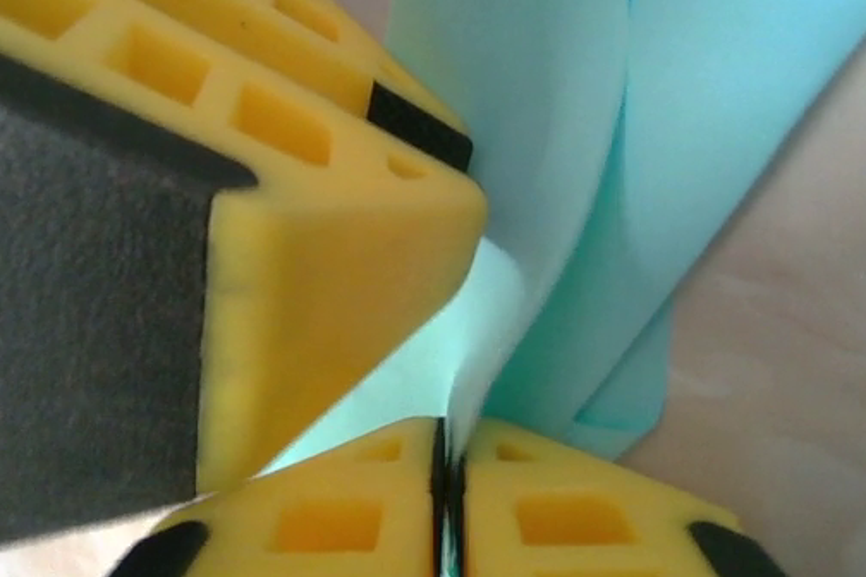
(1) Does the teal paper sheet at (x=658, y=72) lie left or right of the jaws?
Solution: right
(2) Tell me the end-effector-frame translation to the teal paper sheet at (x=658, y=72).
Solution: right by 2.4 cm, then up by 5.1 cm, then forward by 0.9 cm
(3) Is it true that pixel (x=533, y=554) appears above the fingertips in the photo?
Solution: no
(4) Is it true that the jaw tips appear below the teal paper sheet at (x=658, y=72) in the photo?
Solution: yes
